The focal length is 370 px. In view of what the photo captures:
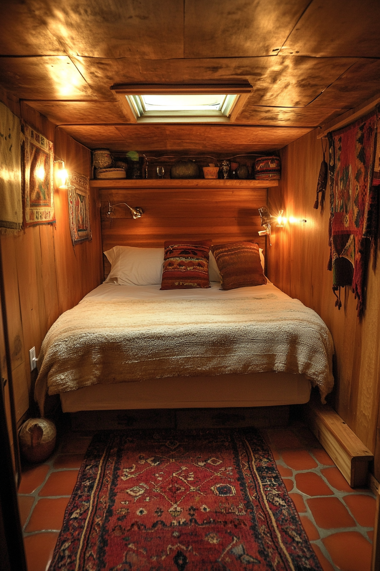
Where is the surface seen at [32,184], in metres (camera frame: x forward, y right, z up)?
(2.14, -0.91, 0.58)

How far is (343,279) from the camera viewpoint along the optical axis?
2.14 m

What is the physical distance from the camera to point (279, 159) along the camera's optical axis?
359 centimetres

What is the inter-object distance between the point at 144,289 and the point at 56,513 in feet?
6.51

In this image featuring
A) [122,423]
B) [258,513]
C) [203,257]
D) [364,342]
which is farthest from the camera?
[203,257]

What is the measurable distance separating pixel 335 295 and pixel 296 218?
3.21 ft

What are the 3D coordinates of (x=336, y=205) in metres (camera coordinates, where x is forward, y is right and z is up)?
(2.21, 0.88, 0.47)

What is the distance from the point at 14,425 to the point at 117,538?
2.06ft

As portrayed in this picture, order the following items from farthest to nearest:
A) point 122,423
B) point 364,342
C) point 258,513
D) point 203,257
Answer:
1. point 203,257
2. point 122,423
3. point 364,342
4. point 258,513

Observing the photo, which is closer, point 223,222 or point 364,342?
point 364,342

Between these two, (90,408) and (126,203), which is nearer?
(90,408)

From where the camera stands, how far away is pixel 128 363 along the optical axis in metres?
2.11

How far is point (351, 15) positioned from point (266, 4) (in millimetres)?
295

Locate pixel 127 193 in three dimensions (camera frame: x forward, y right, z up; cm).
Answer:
(395, -67, 98)

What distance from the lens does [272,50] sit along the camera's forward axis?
4.90ft

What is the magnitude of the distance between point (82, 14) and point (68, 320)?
1.62 metres

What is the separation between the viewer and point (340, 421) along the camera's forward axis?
2176mm

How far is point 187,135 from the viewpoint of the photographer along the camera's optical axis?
9.82 ft

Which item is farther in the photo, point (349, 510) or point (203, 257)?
point (203, 257)

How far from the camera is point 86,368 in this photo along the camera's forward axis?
2102 millimetres

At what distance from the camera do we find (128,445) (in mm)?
2209

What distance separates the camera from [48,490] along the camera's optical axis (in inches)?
72.4

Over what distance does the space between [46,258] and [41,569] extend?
1634 millimetres
